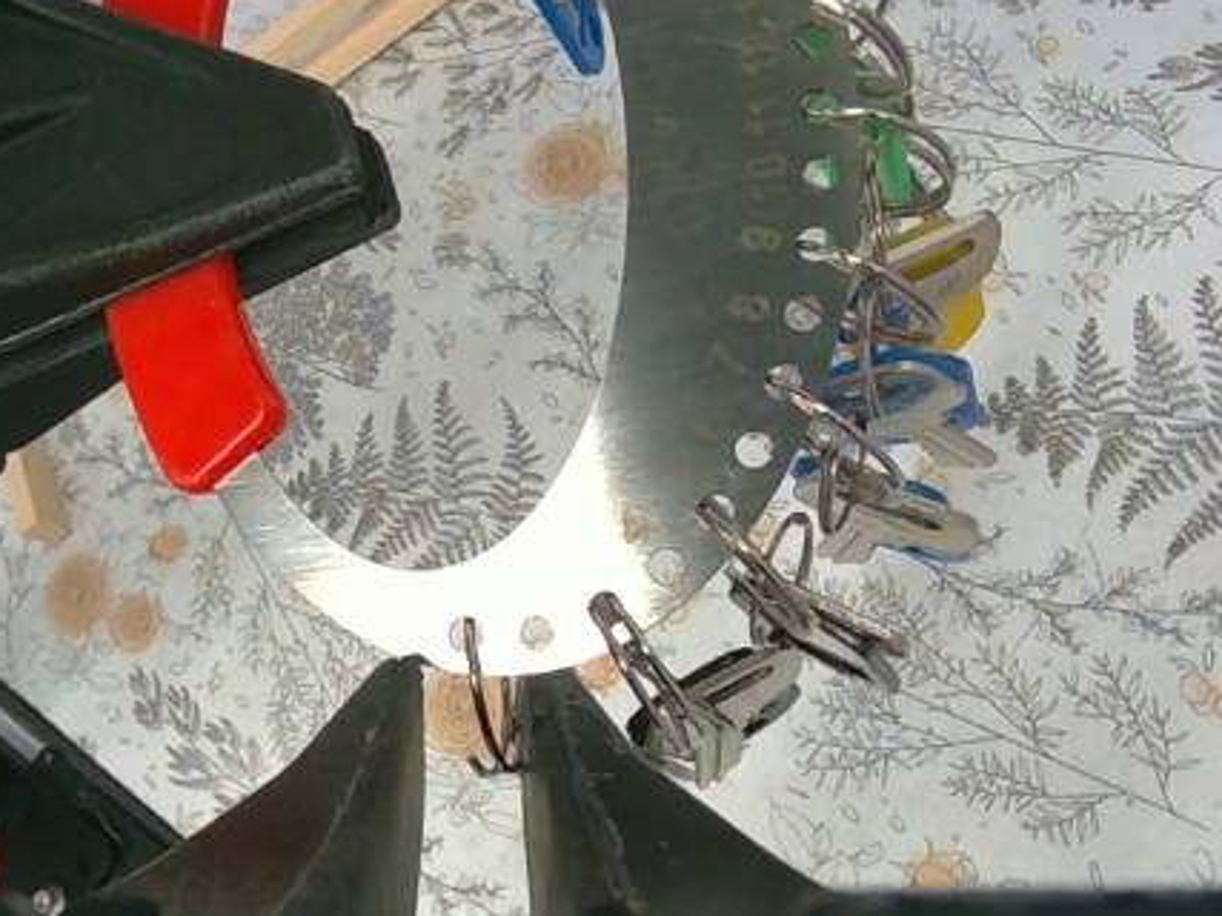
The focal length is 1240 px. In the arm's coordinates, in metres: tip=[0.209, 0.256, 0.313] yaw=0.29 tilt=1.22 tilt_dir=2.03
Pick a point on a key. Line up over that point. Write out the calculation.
Key: pixel (748, 685)
Where the gripper would land: (471, 687)
Offset right in the picture ≈ 0.027 m
Offset up in the picture ≈ 0.001 m
Picture right, in the arm's axes = (cos(yaw), sin(yaw)) = (cos(0.29), sin(0.29)) = (0.958, 0.286)
Picture up, in the arm's axes = (-sin(yaw), cos(yaw)) = (-0.286, 0.958)
Move = offset right × picture right + offset up × picture up = 0.027 × (0.958, 0.286) + 0.001 × (-0.286, 0.958) = (0.026, 0.009) m
Target = tip + move = (0.209, 0.256) + (0.026, 0.009) = (0.235, 0.265) m
Distance to move = √(0.026² + 0.009²) = 0.028 m
Already lined up (within 0.02 m)? 0.028 ≥ 0.02, so no
